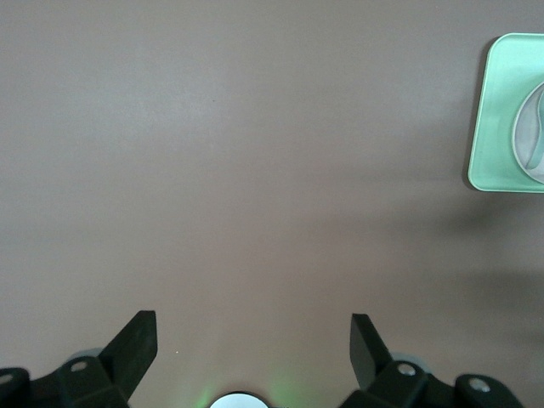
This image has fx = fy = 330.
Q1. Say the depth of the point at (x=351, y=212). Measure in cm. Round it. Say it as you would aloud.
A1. Sixty-two centimetres

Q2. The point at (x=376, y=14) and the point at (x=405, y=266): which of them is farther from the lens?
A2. The point at (x=405, y=266)

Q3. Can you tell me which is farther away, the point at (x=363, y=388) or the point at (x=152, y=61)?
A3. The point at (x=152, y=61)

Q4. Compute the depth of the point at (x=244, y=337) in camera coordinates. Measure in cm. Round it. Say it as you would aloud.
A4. Sixty-eight centimetres

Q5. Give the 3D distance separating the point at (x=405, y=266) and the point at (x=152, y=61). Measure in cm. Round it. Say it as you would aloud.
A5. Sixty centimetres

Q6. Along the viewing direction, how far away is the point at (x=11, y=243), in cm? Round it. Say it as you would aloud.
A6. Sixty-three centimetres

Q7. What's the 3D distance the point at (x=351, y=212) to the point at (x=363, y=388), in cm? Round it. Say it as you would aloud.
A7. Fifty-one centimetres

